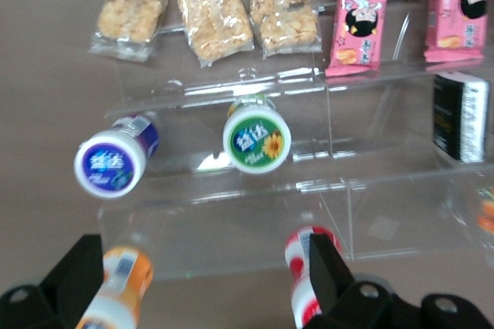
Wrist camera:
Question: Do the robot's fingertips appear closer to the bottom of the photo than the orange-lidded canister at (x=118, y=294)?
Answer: no

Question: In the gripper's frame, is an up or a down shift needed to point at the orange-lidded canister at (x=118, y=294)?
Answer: down

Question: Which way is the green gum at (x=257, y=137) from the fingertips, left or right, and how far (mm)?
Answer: right: 30mm

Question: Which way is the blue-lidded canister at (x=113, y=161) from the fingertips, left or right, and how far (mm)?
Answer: left: 88mm

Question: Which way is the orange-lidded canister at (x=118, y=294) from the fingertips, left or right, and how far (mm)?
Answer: left: 78mm

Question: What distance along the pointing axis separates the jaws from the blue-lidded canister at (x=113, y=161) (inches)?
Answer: approximately 5.4in

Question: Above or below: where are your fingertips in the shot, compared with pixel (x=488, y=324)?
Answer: above

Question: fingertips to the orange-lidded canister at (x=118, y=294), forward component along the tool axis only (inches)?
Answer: approximately 4.1in

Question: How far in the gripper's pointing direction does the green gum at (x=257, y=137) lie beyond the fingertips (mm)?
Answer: approximately 134mm

